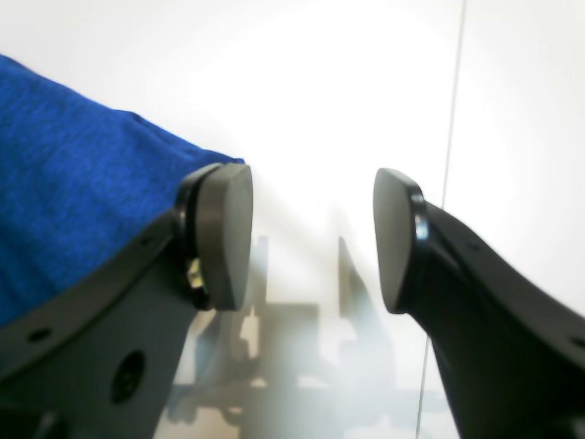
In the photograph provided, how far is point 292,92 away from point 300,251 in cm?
9.6

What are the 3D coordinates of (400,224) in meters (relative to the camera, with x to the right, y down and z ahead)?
(0.030, 0.001, 0.091)

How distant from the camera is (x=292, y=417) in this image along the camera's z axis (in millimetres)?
199

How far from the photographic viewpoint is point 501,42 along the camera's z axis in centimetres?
19.5

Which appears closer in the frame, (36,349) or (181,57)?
(36,349)

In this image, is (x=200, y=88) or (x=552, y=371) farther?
(x=200, y=88)

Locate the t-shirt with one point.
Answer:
[8, 200]

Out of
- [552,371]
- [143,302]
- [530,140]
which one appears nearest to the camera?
[552,371]

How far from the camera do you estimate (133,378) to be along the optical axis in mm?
74

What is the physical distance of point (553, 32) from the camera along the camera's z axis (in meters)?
0.19

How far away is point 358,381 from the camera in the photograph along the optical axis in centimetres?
19.7

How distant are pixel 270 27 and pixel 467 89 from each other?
125 millimetres

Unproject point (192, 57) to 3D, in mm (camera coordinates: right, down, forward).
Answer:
(-61, -99, 208)

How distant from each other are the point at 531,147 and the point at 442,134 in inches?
2.13

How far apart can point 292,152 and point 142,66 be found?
10.7 centimetres

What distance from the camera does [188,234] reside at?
3.38 inches

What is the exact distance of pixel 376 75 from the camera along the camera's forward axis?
200 mm

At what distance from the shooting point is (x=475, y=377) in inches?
2.63
